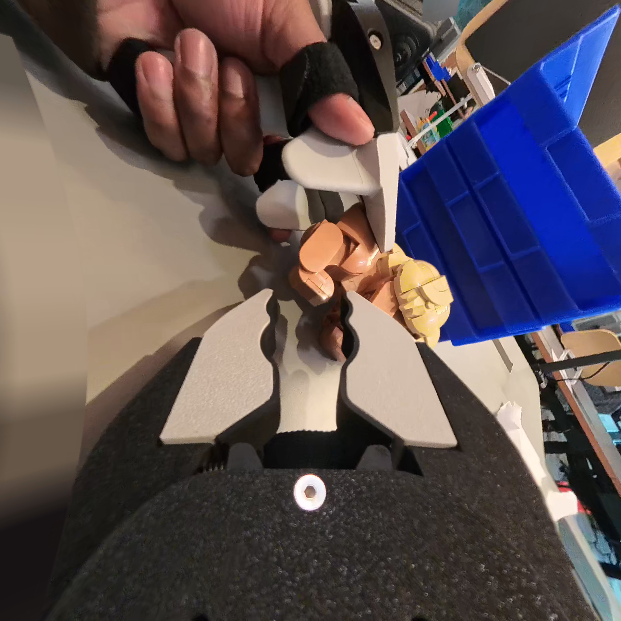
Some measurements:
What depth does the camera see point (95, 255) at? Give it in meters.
0.115 m.
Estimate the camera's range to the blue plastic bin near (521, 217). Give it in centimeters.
22.8 cm.
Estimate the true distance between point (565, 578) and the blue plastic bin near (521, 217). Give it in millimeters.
265 mm.
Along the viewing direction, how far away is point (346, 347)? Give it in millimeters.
107 mm.
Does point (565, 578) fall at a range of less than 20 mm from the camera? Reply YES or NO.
NO.
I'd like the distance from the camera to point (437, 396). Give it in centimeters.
7.4 cm.
